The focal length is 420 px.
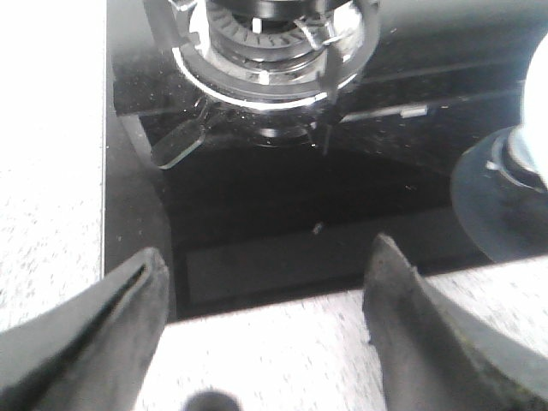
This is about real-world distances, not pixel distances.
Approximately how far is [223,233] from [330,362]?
0.354 feet

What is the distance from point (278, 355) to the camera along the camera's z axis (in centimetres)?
25.7

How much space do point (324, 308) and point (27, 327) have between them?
0.220 meters

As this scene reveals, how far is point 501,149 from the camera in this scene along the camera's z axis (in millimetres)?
323

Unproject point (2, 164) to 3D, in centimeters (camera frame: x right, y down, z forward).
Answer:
(-21.0, -1.7, 32.6)

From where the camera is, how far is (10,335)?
2.71 inches

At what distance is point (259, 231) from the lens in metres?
0.293

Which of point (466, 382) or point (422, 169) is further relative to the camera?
point (422, 169)

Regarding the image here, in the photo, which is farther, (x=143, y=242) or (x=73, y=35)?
(x=73, y=35)

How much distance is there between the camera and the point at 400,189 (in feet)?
1.013

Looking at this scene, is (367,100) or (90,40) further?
(90,40)

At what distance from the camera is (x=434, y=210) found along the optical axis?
0.986 feet

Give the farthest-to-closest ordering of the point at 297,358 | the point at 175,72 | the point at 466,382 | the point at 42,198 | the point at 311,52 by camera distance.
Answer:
1. the point at 175,72
2. the point at 311,52
3. the point at 42,198
4. the point at 297,358
5. the point at 466,382

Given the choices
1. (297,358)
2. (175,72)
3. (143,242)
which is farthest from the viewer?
(175,72)

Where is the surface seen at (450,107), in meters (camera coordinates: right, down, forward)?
(0.144, -0.065, 0.346)

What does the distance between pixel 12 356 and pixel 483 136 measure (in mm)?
342

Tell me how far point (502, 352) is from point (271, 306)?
0.696 ft

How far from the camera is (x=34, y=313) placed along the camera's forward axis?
0.887 ft

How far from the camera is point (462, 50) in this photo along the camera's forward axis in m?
0.377

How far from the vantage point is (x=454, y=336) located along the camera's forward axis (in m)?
0.075

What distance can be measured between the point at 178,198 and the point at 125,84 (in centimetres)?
12.6

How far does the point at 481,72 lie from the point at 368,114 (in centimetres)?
11.0

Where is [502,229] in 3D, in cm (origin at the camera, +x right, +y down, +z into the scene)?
(15.7, 3.0, 29.3)
